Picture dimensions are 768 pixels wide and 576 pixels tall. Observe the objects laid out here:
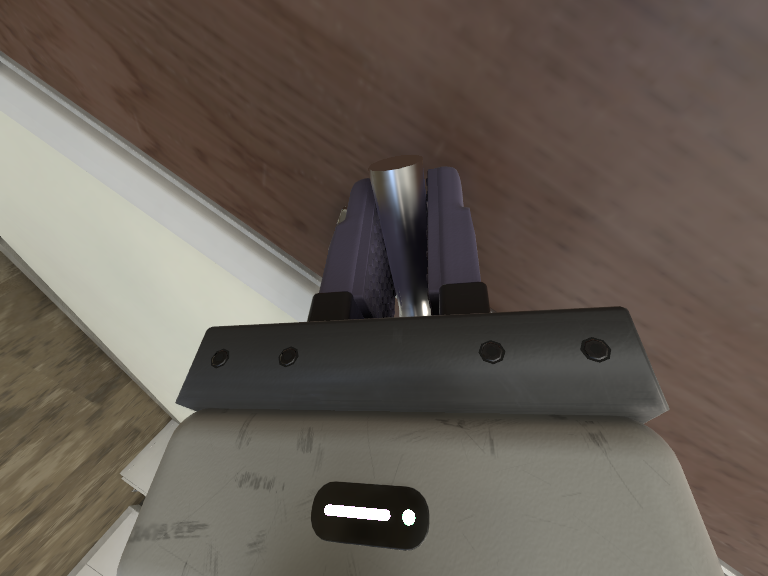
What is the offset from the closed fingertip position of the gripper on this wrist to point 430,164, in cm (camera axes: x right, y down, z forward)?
(1.1, -2.7, 2.2)

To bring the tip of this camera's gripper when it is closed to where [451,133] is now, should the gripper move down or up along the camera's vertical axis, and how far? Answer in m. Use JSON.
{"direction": "up", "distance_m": 0.035}

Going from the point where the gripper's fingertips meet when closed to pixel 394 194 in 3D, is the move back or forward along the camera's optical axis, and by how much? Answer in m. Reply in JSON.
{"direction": "back", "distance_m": 0.032}

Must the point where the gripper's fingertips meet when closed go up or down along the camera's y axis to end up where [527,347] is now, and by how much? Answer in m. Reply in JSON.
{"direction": "down", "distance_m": 0.041}

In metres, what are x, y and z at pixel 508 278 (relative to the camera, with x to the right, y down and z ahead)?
(0.067, -0.005, 0.171)

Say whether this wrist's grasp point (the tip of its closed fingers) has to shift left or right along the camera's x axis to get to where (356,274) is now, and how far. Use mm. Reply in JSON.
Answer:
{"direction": "left", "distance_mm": 19}

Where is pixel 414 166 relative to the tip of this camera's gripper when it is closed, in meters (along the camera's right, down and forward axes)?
(-0.002, -0.005, -0.035)

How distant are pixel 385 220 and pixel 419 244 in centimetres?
1.4

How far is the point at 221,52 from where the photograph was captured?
16.2 cm

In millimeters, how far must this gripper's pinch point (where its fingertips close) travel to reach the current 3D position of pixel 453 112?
45

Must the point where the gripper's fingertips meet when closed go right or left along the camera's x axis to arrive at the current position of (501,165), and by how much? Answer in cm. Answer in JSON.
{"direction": "right", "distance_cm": 3.9}

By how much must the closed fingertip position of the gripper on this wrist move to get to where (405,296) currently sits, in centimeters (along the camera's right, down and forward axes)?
(-0.3, 3.3, -0.9)

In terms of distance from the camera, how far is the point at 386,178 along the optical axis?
9.3 centimetres

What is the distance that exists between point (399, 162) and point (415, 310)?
53 mm

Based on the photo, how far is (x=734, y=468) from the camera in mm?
183

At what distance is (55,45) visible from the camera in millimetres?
221

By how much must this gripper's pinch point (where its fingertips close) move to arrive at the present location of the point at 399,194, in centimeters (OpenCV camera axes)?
(-0.6, 0.2, -3.2)

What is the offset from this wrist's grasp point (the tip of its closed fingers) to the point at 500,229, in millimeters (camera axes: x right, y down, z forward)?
(45, 2, 27)

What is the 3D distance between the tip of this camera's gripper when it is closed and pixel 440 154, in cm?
3.7
